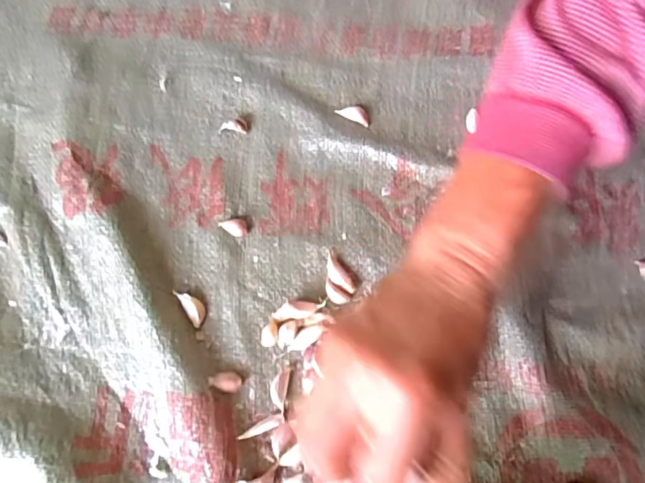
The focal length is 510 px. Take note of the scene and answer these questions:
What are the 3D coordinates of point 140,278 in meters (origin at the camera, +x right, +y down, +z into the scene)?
(-0.127, 0.026, 0.366)

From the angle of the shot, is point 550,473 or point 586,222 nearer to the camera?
point 550,473

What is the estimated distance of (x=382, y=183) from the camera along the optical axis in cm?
40.2

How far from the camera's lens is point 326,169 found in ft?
1.335

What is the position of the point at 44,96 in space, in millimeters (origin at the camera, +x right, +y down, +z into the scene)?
(-221, -116, 420)

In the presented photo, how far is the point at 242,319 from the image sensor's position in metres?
0.372

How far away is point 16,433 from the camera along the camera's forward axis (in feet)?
1.110

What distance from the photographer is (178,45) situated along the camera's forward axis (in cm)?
43.6

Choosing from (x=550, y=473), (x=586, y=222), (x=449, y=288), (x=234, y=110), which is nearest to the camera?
(x=449, y=288)

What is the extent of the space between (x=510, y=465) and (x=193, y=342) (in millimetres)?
232

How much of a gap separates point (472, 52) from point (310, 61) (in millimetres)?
135

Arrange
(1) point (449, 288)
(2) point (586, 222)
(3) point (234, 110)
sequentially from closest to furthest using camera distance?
(1) point (449, 288) < (2) point (586, 222) < (3) point (234, 110)

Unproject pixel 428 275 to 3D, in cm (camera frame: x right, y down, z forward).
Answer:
(5.4, 1.7, 26.0)

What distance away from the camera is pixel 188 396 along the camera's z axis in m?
0.342

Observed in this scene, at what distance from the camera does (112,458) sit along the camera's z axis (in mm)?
345

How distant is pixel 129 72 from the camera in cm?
42.5

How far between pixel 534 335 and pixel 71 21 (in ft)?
1.478

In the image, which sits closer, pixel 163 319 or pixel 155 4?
pixel 163 319

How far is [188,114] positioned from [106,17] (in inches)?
4.73

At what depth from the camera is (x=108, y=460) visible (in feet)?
1.127

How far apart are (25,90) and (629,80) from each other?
1.424 ft

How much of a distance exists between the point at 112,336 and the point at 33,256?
8.5cm

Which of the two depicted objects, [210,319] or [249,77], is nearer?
[210,319]
